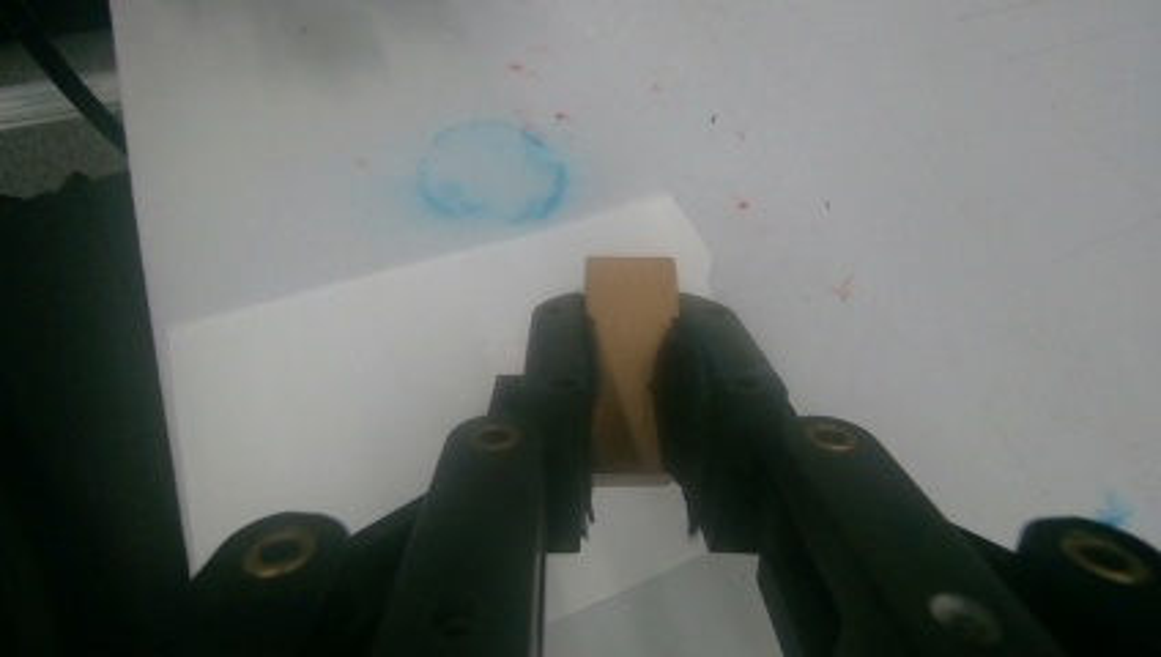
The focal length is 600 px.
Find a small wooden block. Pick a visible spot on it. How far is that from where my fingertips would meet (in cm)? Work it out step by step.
Where the fingertips would meet: at (626, 363), depth ≈ 11.2 cm
Small wooden block: at (631, 283), depth ≈ 9.9 cm
Ahead = object depth - fingertip depth = 9.9 - 11.2 = -1.3 cm
Right of the fingertips ≈ 0.0 cm
Down from the fingertips ≈ -1.4 cm
Distance = √(ahead² + right² + down²) = √((-1.3)² + 0.0² + (-1.4)²) = 1.9 cm
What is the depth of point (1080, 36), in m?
0.28
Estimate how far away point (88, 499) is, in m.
0.14
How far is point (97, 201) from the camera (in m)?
0.18
